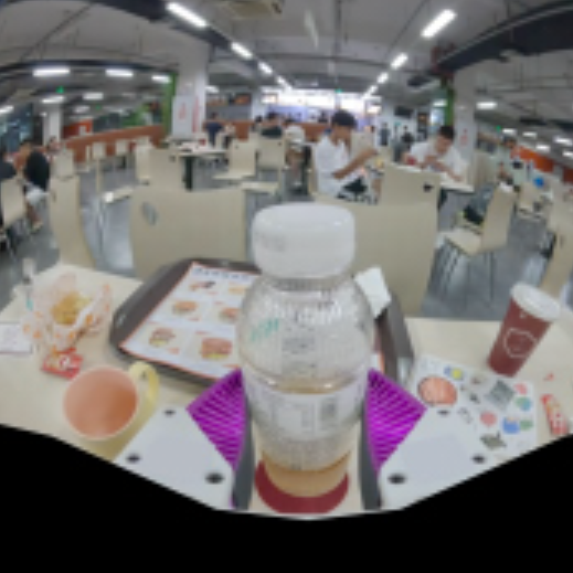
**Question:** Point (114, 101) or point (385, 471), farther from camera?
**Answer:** point (114, 101)

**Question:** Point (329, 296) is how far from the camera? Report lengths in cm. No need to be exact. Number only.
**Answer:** 10

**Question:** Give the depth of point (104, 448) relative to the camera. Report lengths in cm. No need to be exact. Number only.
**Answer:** 16

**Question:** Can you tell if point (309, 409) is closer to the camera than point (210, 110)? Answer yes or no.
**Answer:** Yes.

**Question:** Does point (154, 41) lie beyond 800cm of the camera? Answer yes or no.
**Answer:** No.

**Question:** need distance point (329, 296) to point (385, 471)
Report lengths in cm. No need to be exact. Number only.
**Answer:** 6

